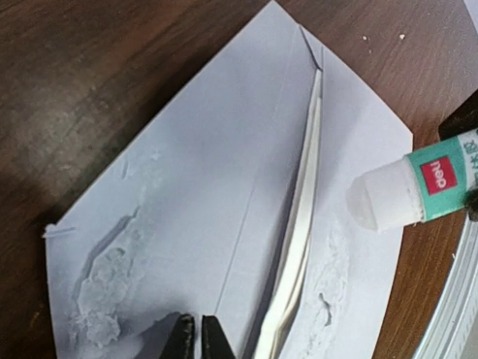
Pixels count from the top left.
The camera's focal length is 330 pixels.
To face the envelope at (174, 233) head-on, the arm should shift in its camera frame up.
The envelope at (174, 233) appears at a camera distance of 10 centimeters.
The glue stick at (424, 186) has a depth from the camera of 8 centimeters.
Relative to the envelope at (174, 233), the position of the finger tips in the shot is lower.
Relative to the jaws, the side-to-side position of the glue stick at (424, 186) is 7 centimeters to the right.
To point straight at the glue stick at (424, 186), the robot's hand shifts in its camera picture up.
